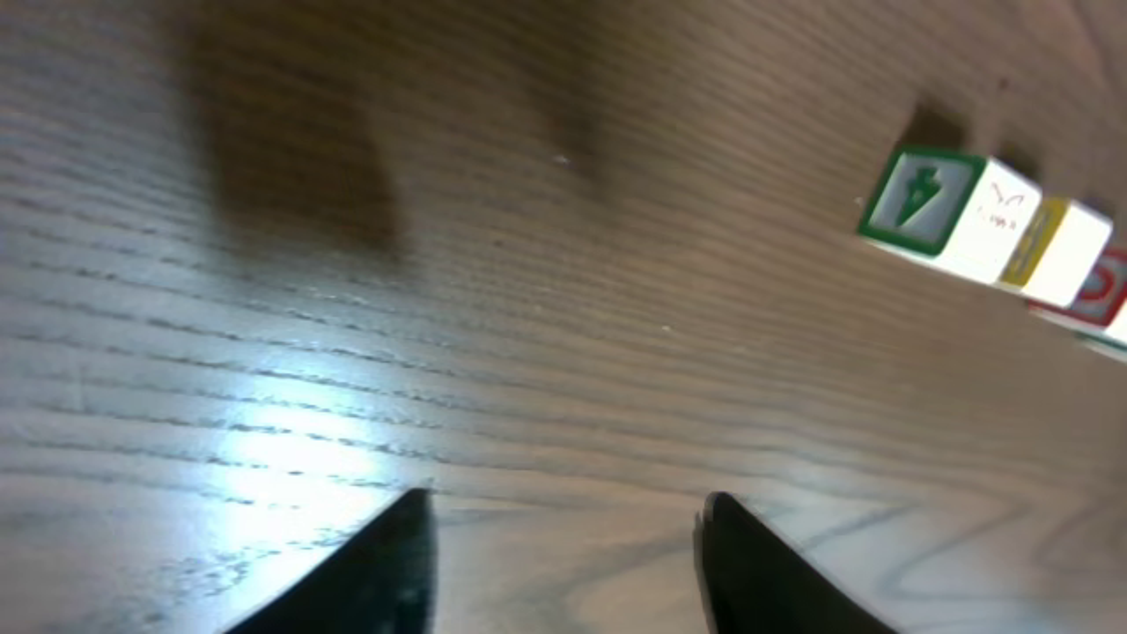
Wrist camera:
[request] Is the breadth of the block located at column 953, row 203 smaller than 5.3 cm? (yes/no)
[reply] yes
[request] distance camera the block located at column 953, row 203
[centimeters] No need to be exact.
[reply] approximately 15 cm
